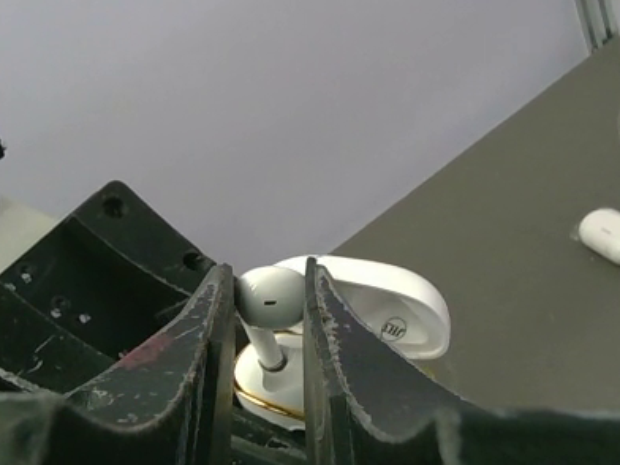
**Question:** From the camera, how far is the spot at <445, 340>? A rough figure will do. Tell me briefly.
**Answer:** Maybe 145 millimetres.

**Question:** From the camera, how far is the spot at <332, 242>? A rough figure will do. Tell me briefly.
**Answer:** Maybe 770 millimetres.

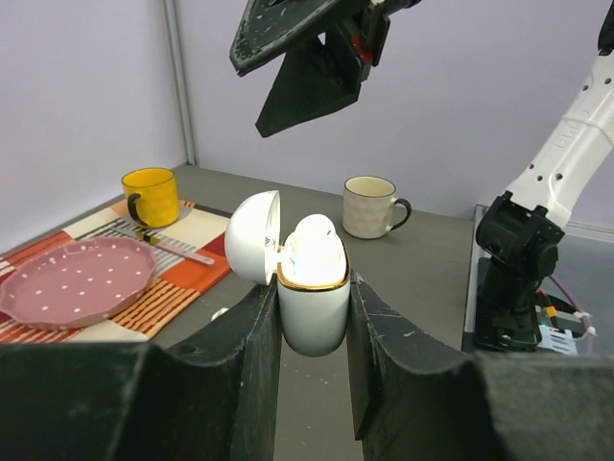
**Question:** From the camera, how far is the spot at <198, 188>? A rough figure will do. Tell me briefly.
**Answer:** Maybe 833 millimetres.

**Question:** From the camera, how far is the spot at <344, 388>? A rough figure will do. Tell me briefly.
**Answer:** Maybe 403 millimetres.

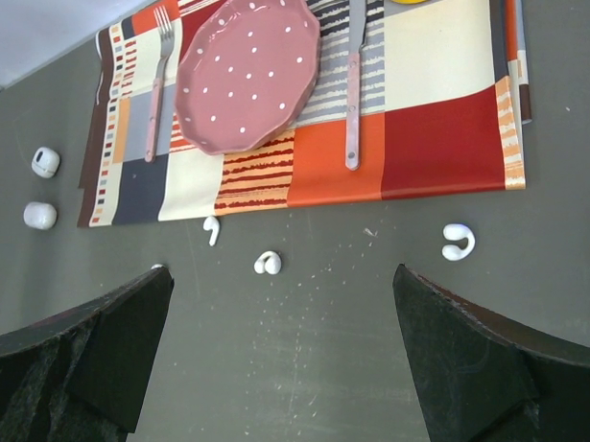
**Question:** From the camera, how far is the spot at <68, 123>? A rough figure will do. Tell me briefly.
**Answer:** Maybe 614 millimetres.

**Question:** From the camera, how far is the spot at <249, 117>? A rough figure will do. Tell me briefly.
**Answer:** Maybe 405 millimetres.

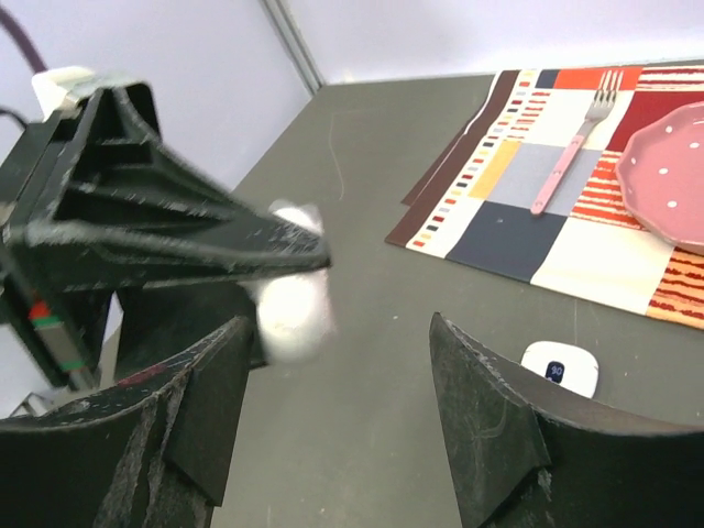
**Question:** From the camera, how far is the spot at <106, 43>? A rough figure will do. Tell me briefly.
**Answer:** Maybe 589 millimetres.

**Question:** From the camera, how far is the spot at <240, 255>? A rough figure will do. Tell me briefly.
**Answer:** Maybe 132 millimetres.

